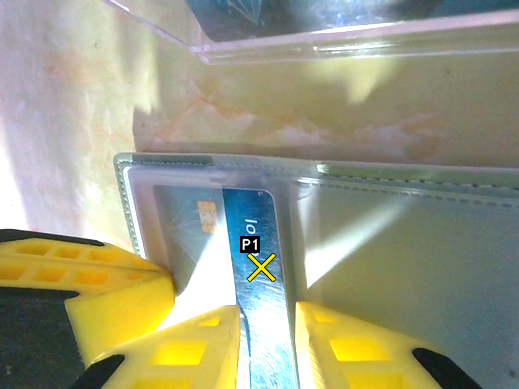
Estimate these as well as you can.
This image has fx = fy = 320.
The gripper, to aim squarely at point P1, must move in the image up.
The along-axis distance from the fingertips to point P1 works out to 1 centimeter.
